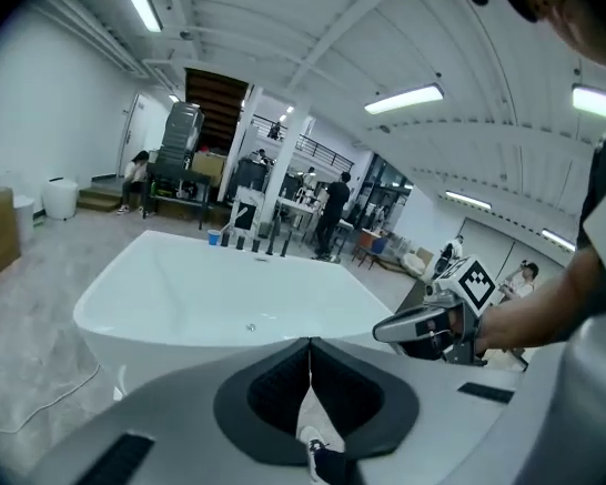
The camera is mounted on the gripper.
What is the depth value of the point at (428, 271)? Measure in cm.
Answer:
461 centimeters
The point at (407, 178) is less than 210 centimeters from camera, true?
Answer:
no
distance from camera to the point at (386, 290)? Measure in cm.
Answer:
294 centimeters
So how far away from us is the point at (185, 127) in this picture? Measure in cm.
Answer:
230 centimeters
In this picture, how far from the camera is the point at (298, 245)? Measure in cm.
Answer:
341 centimeters
Could you work out the distance between the point at (298, 245) and the point at (272, 173)? Measure in cm.
Answer:
147 centimeters
the point at (272, 173) further than 500 centimeters from cam
Answer:
no
